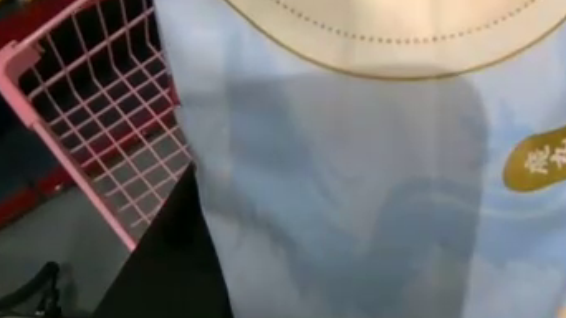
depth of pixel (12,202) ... 114.4 centimeters.
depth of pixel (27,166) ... 114.7 centimeters.
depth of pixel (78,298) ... 116.5 centimeters.
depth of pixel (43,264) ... 117.6 centimeters.
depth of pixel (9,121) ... 115.5 centimeters.
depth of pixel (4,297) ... 114.0 centimeters.
